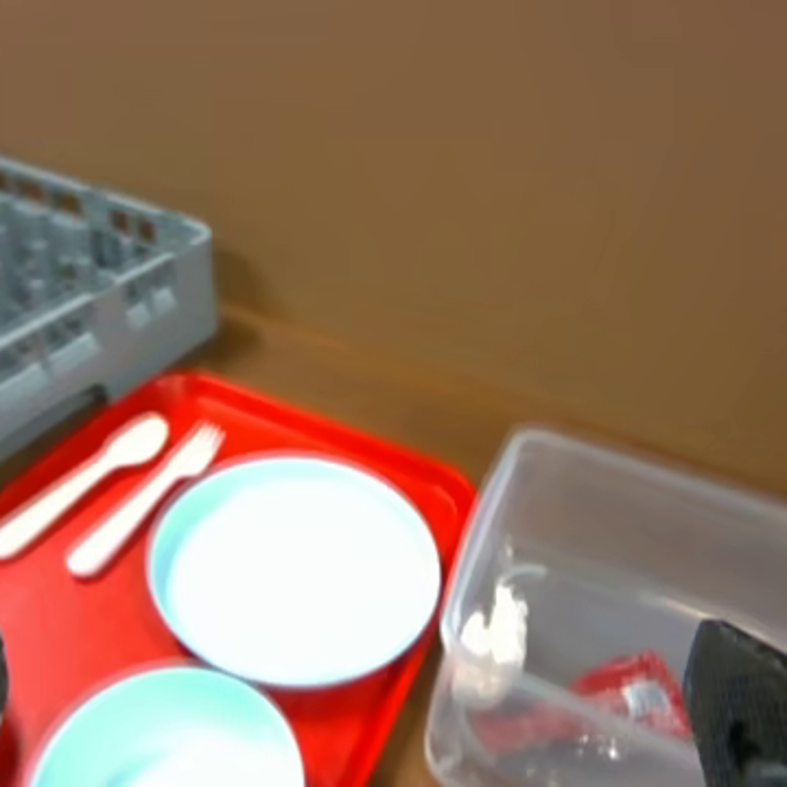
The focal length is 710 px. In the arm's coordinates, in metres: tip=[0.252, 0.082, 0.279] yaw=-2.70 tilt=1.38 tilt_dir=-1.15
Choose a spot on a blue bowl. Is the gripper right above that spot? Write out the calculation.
Blue bowl: at (180, 729)
Where the gripper would land: below the picture
Offset right in the picture ~ -0.056 m
Offset up in the picture ~ 0.135 m
Picture right, in the arm's axes = (cos(yaw), sin(yaw)) = (cos(-2.70), sin(-2.70)) = (-0.904, -0.427)
Picture up, in the arm's axes = (-sin(yaw), cos(yaw)) = (0.427, -0.904)
Move = offset right * picture right + offset up * picture up = -0.056 * (-0.904, -0.427) + 0.135 * (0.427, -0.904) = (0.108, -0.098) m
Target = tip + move = (0.252, 0.082) + (0.108, -0.098) = (0.360, -0.016) m
Distance to move = sqrt(0.108**2 + (-0.098)**2) = 0.146 m
Lined up (within 0.02 m)? 0.146 >= 0.02, so no
